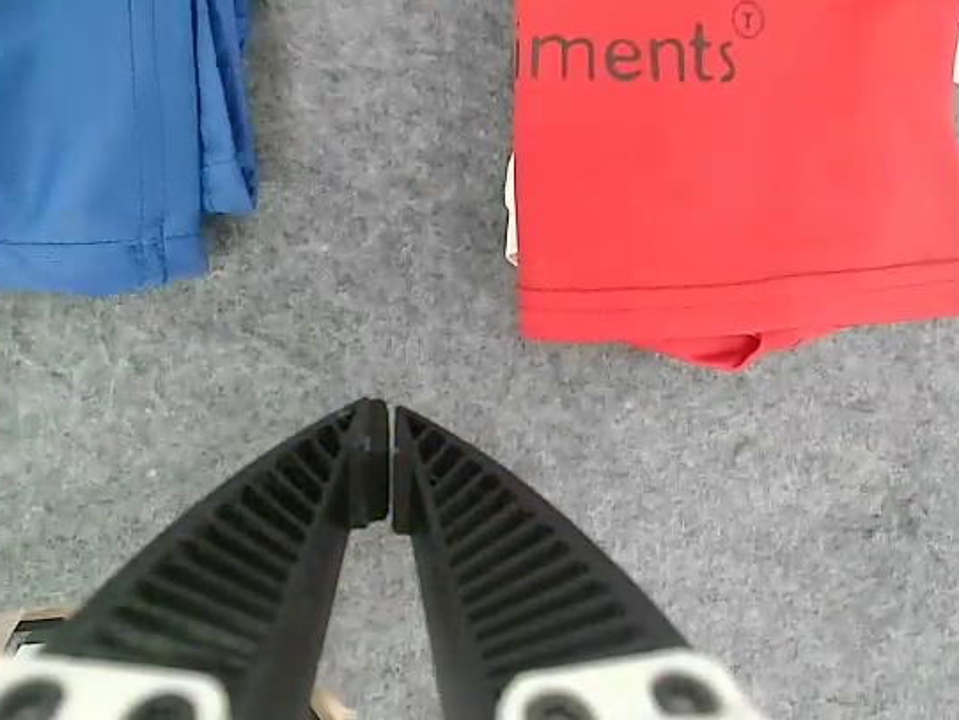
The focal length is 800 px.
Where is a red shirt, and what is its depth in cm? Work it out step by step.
Pixel: (729, 100)
Endpoints: (514, 118), (952, 118)
Apparent span = 952 - 514 = 438 px
Actual span ≈ 13.5 cm
Depth = focal length * actual span / apparent span = 800 * 13.5 / 438 = 24.7 cm
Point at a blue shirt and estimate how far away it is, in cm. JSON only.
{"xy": [38, 66], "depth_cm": 22.0}
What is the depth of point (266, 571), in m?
0.09
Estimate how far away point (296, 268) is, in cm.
26.1
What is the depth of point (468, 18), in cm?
26.0
